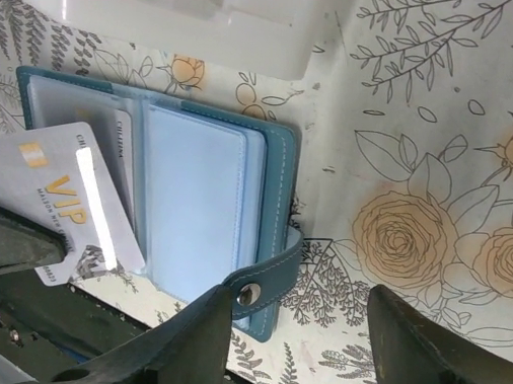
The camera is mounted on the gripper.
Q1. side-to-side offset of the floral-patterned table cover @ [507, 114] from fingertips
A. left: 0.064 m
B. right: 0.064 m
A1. B

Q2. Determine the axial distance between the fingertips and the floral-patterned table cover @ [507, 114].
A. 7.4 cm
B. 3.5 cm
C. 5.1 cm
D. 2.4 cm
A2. B

